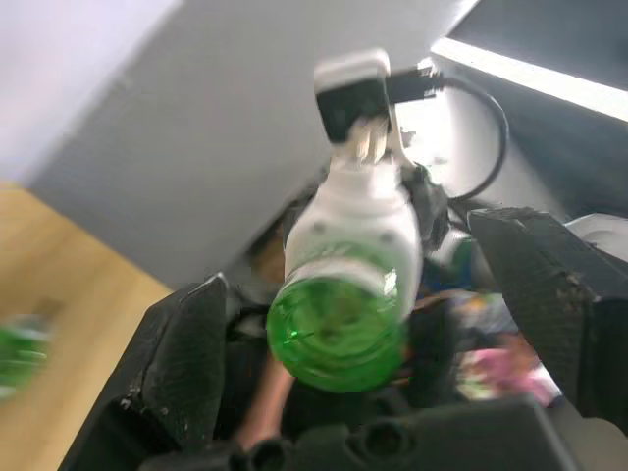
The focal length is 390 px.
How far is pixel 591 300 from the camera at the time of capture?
0.202ft

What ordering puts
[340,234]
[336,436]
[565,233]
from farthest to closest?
[340,234] → [565,233] → [336,436]

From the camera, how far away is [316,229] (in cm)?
14.7

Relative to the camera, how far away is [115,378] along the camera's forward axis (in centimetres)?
6.8

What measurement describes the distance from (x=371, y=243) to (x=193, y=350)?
0.258 feet

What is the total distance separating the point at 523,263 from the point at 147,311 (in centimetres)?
8.1

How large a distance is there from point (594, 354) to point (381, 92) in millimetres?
162

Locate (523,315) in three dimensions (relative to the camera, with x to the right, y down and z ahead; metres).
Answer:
(0.043, 0.017, 0.080)

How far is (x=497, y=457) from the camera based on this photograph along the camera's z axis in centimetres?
4.8

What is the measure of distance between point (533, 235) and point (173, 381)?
7.7 cm

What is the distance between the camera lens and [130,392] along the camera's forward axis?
0.07 m

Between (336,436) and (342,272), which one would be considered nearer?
(336,436)

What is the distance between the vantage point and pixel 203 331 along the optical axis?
8.6cm

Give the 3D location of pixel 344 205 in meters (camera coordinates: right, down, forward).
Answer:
(0.012, -0.011, 0.151)

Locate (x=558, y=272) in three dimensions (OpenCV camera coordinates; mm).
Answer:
(44, 7, 69)

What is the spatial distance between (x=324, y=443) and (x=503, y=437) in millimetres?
25

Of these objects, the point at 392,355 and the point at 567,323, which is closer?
the point at 567,323

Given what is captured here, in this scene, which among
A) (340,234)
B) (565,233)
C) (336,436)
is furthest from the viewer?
(340,234)

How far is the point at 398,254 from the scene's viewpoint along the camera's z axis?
139 millimetres

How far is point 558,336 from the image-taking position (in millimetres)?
70

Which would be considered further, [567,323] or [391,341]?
[391,341]

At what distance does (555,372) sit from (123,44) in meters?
0.69

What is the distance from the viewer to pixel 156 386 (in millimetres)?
67
